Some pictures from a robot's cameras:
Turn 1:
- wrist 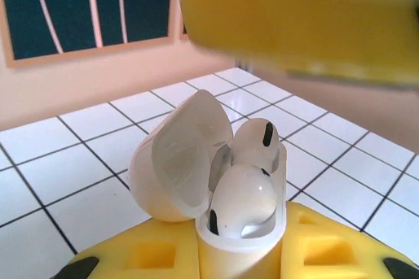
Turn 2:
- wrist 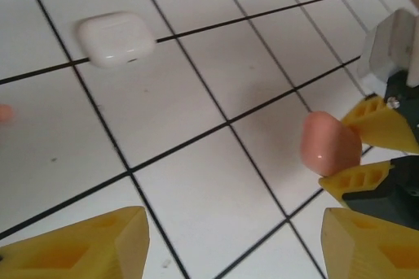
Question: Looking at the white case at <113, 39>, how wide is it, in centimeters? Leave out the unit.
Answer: 5.8

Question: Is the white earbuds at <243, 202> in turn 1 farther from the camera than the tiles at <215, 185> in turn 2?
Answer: nope

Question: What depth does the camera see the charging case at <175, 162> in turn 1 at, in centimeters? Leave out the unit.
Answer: 7.3

